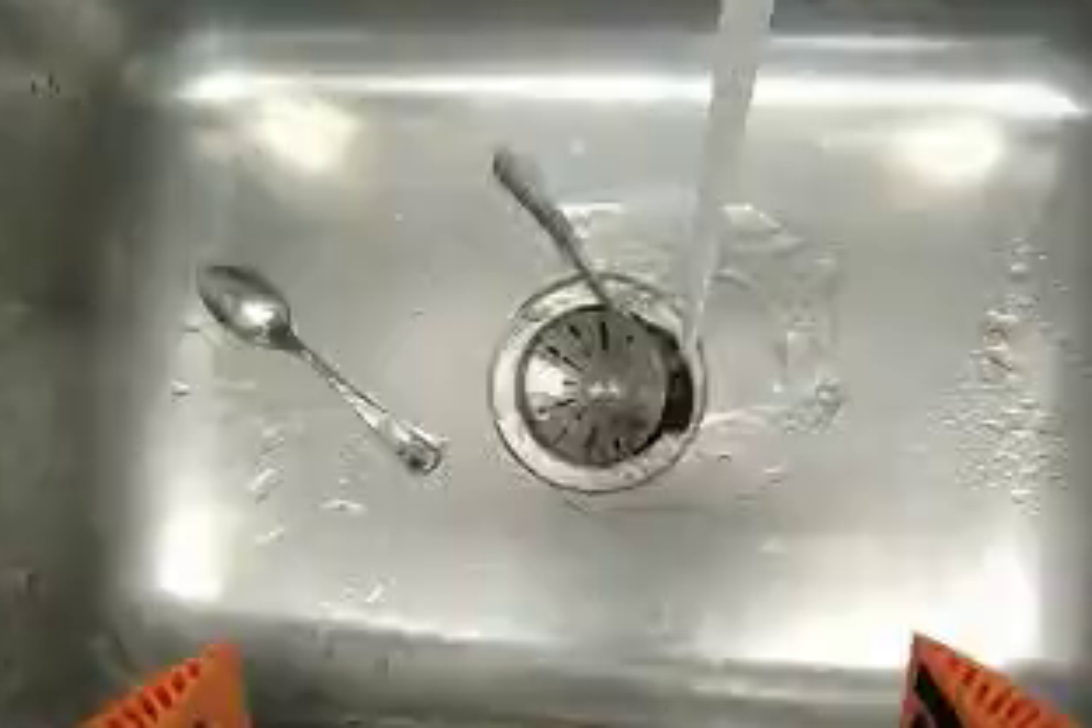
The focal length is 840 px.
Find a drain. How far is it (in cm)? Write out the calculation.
Position in the image: (593, 383)
Opposite edges: (491, 385), (701, 385)
Span in pixels = 701 - 491 = 210 px
Physical span ≈ 11.0 cm
Distance from the camera = focal length × physical span / span in pixels = 840 × 11.0 / 210 = 44.0 cm
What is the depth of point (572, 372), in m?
0.440
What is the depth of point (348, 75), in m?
0.426
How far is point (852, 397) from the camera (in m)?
0.421
